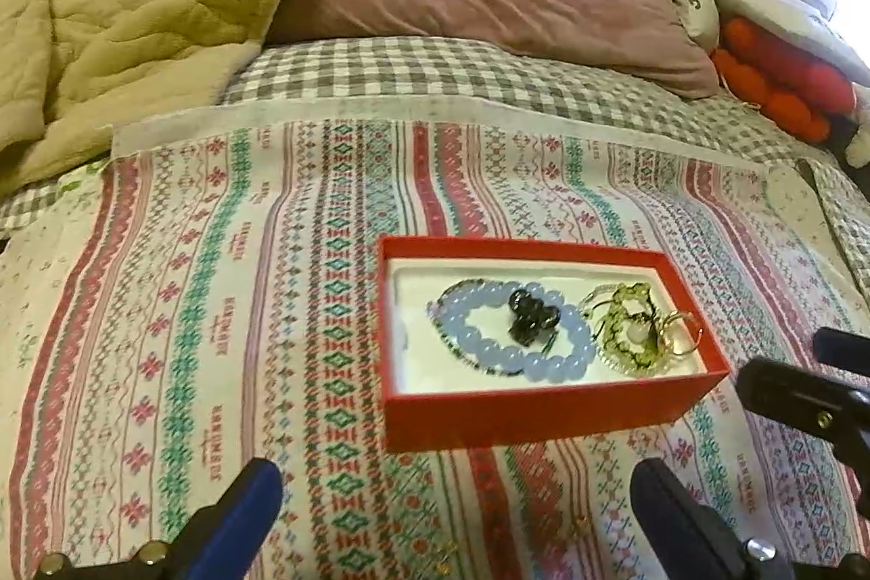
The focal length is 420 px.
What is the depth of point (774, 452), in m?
0.219
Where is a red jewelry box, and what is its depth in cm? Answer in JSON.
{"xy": [484, 419], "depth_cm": 17.6}
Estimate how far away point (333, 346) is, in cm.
22.2
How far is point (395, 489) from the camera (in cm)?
18.5
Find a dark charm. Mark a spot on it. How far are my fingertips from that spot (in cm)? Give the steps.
Where the fingertips would meet: at (452, 455), depth ~ 13.1 cm
Dark charm: at (536, 318), depth ~ 19.6 cm
Ahead = object depth - fingertip depth = 19.6 - 13.1 = 6.5 cm
Right of the fingertips ~ 4.0 cm
Down from the fingertips ~ -4.8 cm
Total distance = sqrt(ahead**2 + right**2 + down**2) = sqrt(6.5**2 + 4.0**2 + (-4.8)**2) = 9.0 cm
